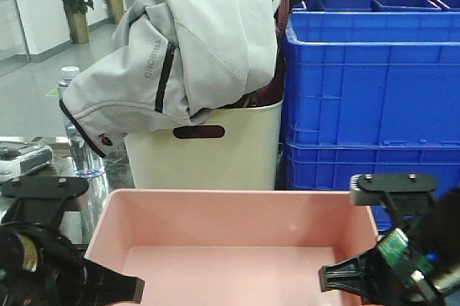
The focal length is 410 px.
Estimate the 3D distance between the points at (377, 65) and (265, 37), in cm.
17.0
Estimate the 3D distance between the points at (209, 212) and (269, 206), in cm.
7.9
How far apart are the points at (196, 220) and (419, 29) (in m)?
0.63
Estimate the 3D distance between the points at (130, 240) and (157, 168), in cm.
12.7
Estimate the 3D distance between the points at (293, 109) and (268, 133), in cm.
5.8
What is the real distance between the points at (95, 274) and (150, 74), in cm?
23.9
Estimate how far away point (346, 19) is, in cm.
85.5
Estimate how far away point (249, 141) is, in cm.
62.8
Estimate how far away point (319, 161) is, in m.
0.66
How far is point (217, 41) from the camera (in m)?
0.50
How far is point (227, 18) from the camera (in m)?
0.52
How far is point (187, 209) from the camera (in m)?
0.53
